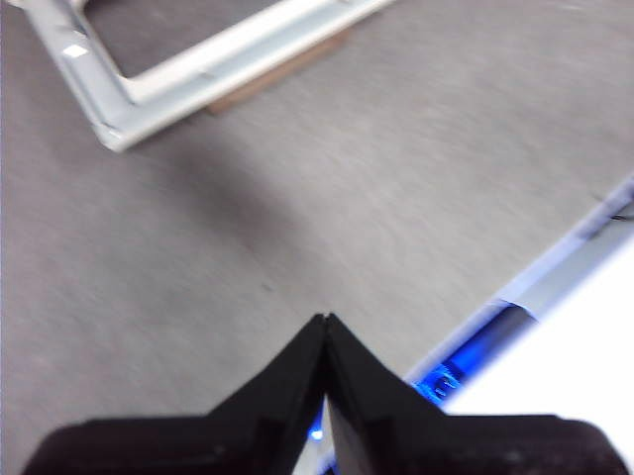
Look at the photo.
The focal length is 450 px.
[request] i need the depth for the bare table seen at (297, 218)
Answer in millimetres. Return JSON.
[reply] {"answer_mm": 345}
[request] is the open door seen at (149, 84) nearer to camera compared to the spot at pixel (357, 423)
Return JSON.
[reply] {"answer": false}
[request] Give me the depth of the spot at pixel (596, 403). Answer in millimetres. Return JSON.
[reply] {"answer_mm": 311}
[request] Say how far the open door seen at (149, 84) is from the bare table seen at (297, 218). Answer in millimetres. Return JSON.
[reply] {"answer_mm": 142}
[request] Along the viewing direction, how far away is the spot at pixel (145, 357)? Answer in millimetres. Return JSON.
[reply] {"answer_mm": 316}
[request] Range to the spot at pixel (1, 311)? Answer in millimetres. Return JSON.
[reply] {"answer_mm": 323}
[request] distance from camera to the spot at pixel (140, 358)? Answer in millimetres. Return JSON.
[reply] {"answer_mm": 315}
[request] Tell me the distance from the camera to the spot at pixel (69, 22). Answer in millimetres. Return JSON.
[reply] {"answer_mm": 344}
